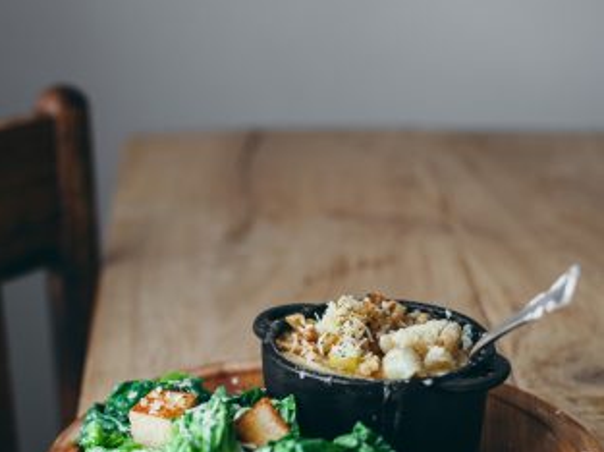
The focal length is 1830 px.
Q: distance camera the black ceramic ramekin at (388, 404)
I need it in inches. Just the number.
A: 35.7
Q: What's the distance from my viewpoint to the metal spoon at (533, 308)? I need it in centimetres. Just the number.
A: 92.7
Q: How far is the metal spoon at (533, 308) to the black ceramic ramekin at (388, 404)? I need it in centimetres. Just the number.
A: 9.2
